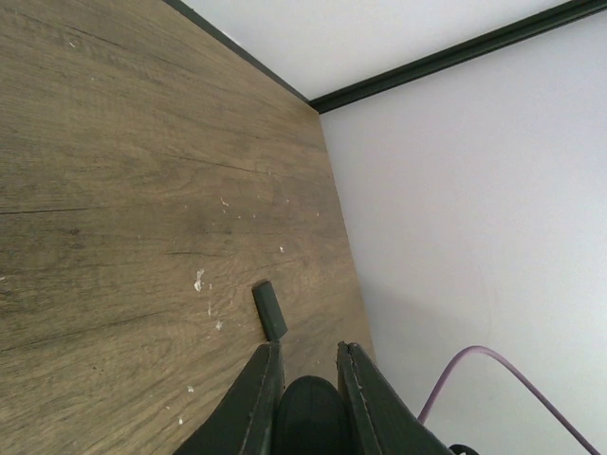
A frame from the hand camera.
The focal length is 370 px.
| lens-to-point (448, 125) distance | 755mm |
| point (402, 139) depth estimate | 788mm |
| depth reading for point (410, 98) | 780mm |
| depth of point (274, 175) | 523mm |
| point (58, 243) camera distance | 220mm |
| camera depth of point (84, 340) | 221mm |
